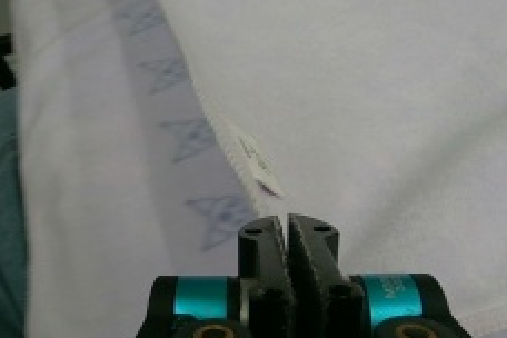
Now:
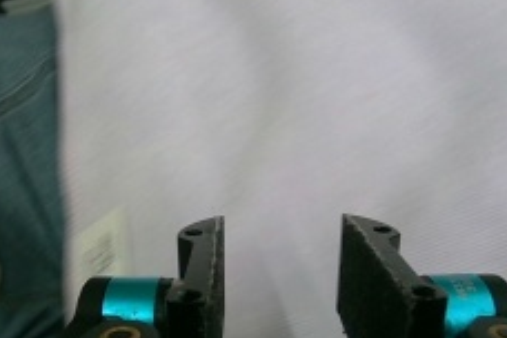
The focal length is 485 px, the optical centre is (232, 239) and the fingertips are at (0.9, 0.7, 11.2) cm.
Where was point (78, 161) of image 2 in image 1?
[40, 223]
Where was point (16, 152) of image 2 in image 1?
out of view
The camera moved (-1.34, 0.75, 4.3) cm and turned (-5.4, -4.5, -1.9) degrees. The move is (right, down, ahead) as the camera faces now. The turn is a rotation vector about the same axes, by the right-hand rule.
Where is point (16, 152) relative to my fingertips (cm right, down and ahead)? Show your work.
Same point in image 1: out of view, so can't triangulate
Estimated depth ≈ 31.4 cm
Right of the camera = (x − centre x) × depth / focal length = (16 − 232) × 31.4 / 485 = -14.0 cm
Down from the camera = (y − centre y) × depth / focal length = (152 − 239) × 31.4 / 485 = -5.6 cm
From the fingertips = (right, down, depth) − fingertips = (-14.0, -5.6, 31.4) − (0.9, 0.7, 11.2) = (-14.9, -6.3, 20.2) cm
Between the fingers? no
